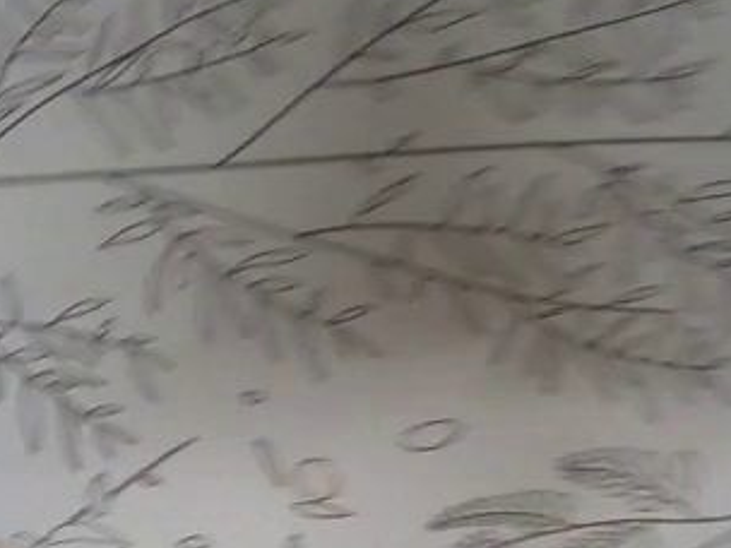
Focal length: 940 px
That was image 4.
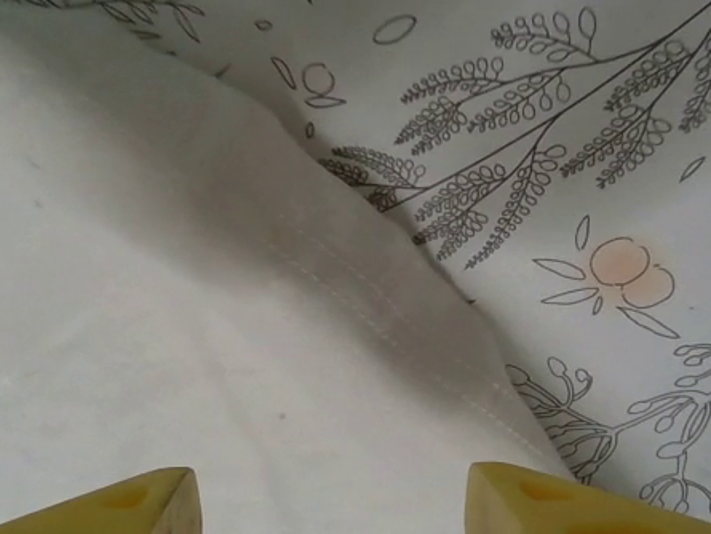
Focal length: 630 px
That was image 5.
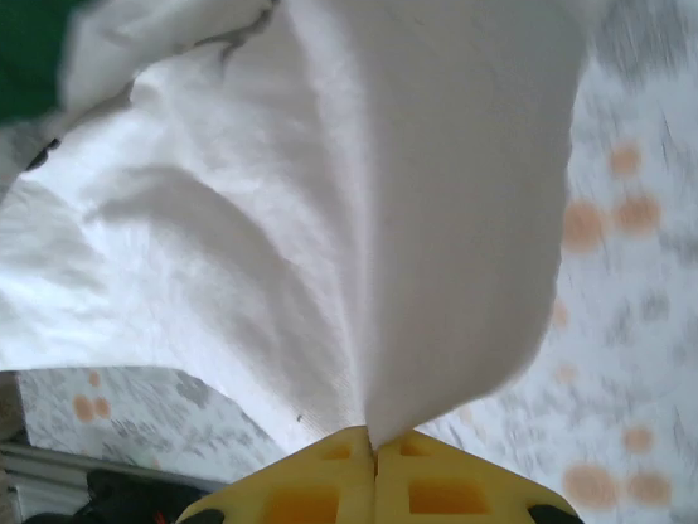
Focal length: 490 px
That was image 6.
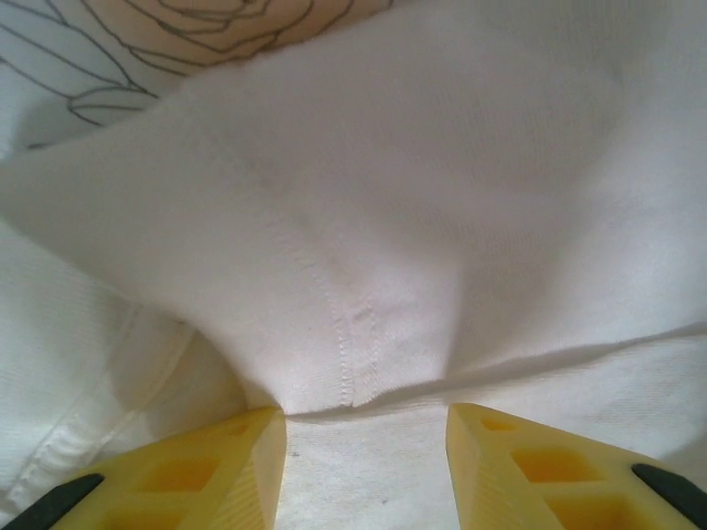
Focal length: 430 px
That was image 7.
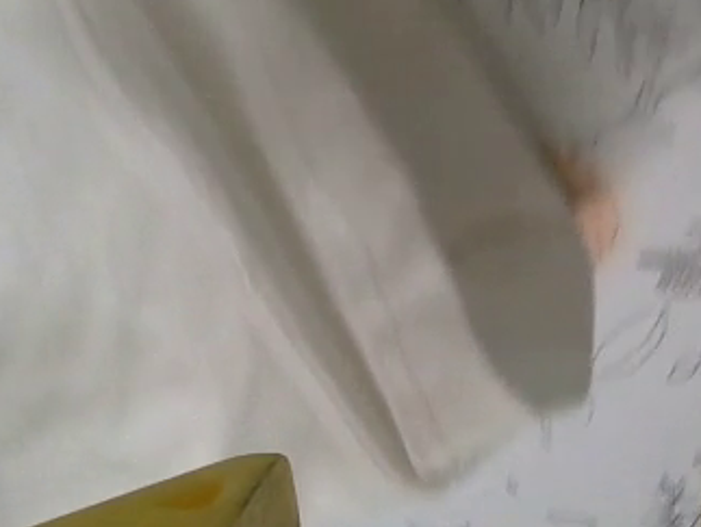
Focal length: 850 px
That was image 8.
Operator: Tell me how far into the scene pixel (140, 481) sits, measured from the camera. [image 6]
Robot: It's about 61.9 cm away.
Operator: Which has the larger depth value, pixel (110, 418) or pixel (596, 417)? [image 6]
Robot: Looks like pixel (110, 418).
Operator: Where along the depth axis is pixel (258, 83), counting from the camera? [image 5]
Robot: 11.8 cm from the camera.
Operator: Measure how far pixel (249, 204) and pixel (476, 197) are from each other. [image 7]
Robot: Approximately 3.8 cm.
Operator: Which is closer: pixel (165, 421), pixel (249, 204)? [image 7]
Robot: Should be pixel (249, 204).
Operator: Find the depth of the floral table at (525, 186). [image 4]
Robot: It's 11.7 cm away.
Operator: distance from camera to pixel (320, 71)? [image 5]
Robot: Close to 11.5 cm.
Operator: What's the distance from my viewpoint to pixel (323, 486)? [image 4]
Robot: About 12.5 cm.
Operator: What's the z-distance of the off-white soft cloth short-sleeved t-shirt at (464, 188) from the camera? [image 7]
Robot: I'd estimate 7.2 cm.
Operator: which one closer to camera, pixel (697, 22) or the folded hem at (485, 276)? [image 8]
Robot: Should be pixel (697, 22).
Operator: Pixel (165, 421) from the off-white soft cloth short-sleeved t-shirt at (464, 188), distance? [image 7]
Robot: It's about 7.1 cm.
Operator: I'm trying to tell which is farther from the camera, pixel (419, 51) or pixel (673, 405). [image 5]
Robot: It's pixel (673, 405).
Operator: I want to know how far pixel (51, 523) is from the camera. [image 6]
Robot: Estimated at 52.7 cm.
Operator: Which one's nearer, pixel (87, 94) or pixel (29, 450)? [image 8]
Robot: Pixel (87, 94) is nearer.
